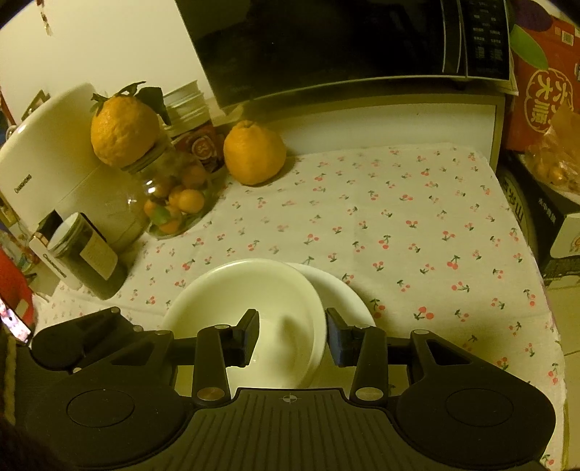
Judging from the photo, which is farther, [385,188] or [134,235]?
[134,235]

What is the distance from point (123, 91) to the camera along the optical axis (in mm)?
266

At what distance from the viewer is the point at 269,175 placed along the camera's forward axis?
1.291 ft

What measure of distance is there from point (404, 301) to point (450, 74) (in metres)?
0.309

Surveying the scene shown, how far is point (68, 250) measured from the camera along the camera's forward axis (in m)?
0.269

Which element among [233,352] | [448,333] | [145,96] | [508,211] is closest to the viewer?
[233,352]

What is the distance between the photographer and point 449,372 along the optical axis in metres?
0.060

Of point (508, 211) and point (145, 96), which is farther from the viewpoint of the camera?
point (145, 96)

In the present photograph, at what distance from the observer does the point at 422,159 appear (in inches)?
13.91

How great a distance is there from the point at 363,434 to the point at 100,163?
454 mm

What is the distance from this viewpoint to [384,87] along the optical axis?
1.149 feet

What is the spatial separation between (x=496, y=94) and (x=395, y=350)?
0.466 metres

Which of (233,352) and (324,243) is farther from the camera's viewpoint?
(324,243)

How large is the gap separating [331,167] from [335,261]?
0.596ft

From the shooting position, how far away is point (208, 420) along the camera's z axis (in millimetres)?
48

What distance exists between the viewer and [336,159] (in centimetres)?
40.7

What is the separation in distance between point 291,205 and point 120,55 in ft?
1.734

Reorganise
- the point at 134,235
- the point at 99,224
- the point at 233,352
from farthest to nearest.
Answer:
the point at 134,235 → the point at 99,224 → the point at 233,352

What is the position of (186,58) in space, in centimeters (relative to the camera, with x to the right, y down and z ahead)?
(-19.7, -36.1, 38.7)

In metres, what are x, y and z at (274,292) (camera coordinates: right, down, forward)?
(-0.010, 0.026, 0.168)

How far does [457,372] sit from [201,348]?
0.079 m

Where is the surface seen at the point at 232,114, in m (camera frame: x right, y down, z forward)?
(-0.109, -0.253, 0.452)

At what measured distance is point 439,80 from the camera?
1.079ft
